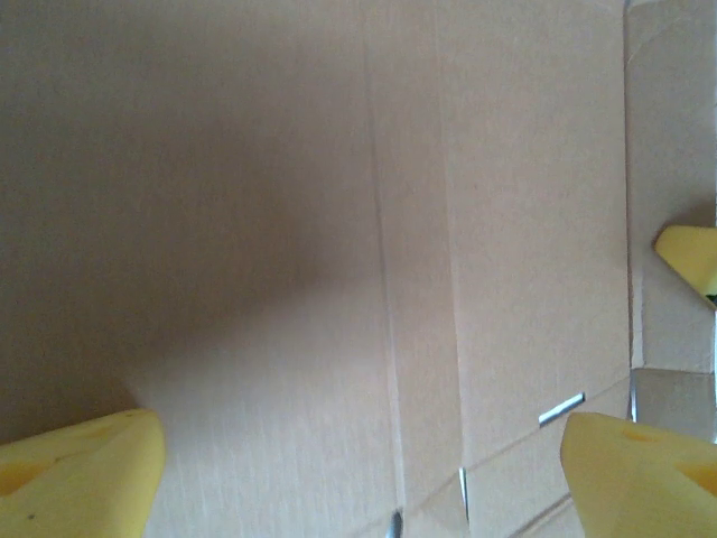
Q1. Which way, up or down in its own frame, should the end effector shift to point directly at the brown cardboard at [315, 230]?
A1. up

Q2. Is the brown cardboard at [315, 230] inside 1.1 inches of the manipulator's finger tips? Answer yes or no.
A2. no

